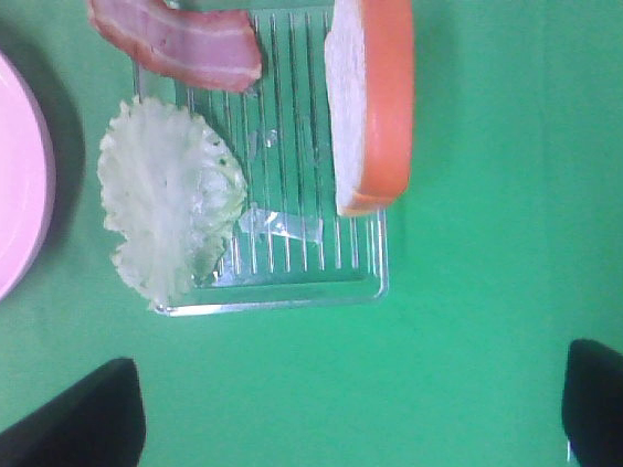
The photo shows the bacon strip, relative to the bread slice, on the left.
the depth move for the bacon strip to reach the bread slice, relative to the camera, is closer
